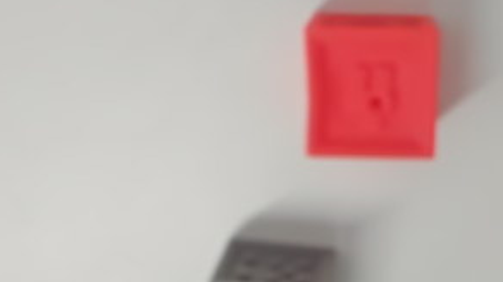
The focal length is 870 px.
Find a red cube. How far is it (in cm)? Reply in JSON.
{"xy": [372, 62], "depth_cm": 35.3}
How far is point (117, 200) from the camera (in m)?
0.422
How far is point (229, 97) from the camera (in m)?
0.406
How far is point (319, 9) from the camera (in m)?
0.394
